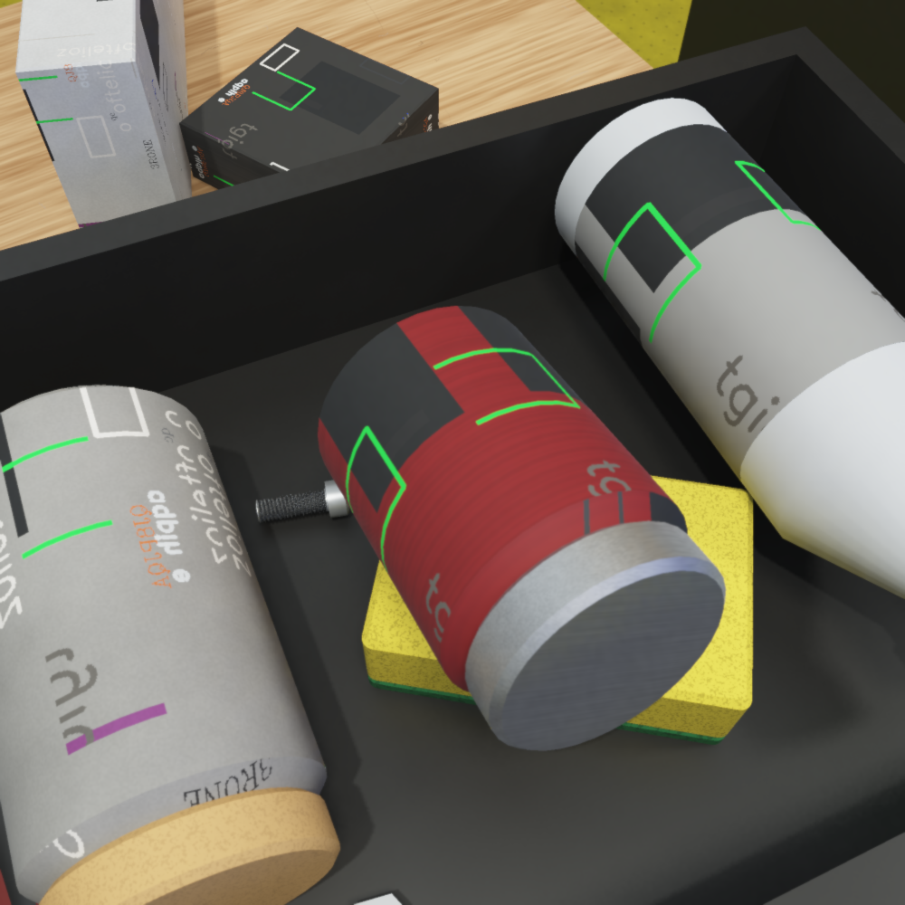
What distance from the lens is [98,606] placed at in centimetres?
23.3

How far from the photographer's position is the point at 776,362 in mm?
278

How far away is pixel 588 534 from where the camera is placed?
20.6 centimetres

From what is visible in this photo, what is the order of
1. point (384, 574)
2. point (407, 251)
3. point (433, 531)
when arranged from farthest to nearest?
point (407, 251)
point (384, 574)
point (433, 531)

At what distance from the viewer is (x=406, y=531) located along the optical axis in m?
0.226

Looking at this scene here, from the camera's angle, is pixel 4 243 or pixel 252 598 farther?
pixel 4 243

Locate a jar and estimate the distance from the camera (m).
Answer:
[517,528], 0.206 m

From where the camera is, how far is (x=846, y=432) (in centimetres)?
26.3

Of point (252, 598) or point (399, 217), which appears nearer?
point (252, 598)

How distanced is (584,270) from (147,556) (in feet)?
0.731

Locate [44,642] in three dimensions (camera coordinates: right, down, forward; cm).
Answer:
(-9.4, 4.4, 23.1)

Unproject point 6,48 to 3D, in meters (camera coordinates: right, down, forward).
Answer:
(-0.212, -0.192, 0.475)

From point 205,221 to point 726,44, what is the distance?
0.598 metres

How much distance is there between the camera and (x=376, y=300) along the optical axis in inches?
14.64

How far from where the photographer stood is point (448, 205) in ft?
1.141

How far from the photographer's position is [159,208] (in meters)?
0.313

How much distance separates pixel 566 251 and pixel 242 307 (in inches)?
5.17

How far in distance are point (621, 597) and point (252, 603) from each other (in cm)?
10.4
